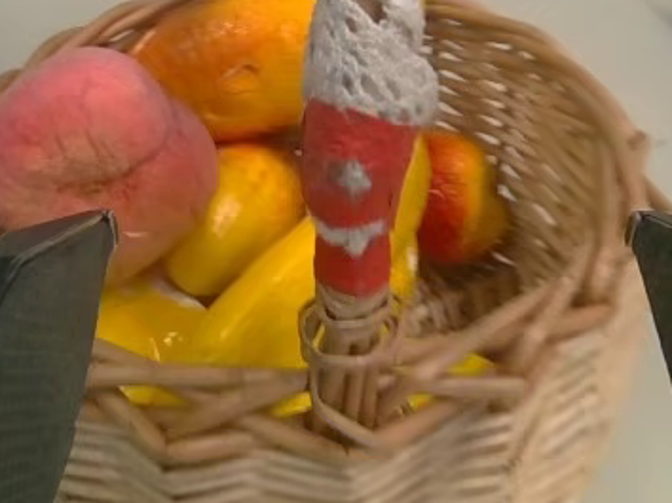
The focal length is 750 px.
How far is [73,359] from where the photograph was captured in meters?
0.087

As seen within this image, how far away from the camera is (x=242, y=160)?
24.2cm

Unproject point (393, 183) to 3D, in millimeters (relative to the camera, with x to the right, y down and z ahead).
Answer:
(9, -10, 112)

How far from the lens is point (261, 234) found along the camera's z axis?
233 mm

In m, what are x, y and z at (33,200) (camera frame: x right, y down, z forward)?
(-0.075, -0.013, 0.185)

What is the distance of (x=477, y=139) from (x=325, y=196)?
0.177 metres

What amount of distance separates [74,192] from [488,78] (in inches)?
5.93

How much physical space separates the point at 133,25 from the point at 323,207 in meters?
0.159

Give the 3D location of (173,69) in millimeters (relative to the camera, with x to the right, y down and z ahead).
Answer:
(-52, -58, 234)

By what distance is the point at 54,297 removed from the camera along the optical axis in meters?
0.081

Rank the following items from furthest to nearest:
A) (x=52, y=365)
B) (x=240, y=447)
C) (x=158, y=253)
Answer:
1. (x=158, y=253)
2. (x=240, y=447)
3. (x=52, y=365)

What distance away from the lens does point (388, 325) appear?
12.9 cm

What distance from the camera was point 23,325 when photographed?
7.3 centimetres

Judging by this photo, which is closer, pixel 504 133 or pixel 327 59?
pixel 327 59

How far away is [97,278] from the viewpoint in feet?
0.315

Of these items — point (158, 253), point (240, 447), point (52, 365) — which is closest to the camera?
point (52, 365)

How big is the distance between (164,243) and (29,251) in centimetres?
13.7

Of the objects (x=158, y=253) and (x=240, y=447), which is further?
(x=158, y=253)

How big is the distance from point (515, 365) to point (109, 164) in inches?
4.22

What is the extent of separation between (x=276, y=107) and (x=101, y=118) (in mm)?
72

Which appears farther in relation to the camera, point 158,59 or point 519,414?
point 158,59

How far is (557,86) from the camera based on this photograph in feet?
0.775

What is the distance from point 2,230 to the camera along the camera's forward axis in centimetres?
19.2
